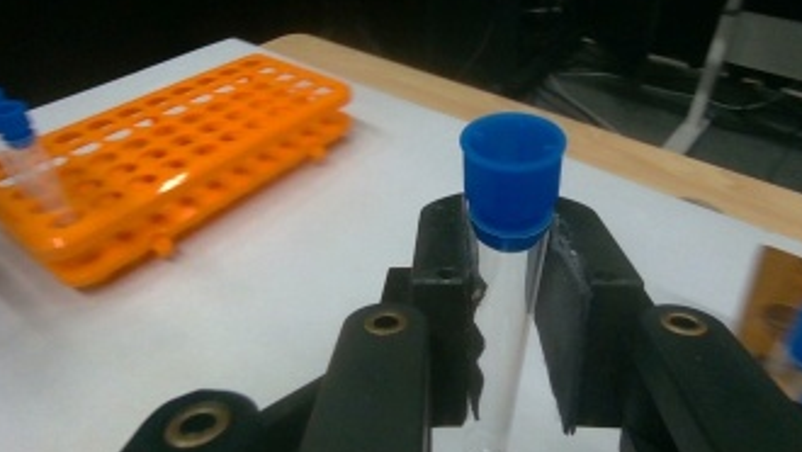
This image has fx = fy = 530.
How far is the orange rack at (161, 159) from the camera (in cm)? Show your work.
Real span ≈ 23.4 cm
Opposite edges: (8, 233), (347, 100)
Span in the image = √((347 − 8)² + (233 − 100)²) = 364 px
Depth = focal length × real span / span in the image = 530 × 23.4 / 364 = 34.1 cm
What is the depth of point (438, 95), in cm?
56.1
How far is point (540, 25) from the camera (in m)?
1.816
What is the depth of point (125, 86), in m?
0.530
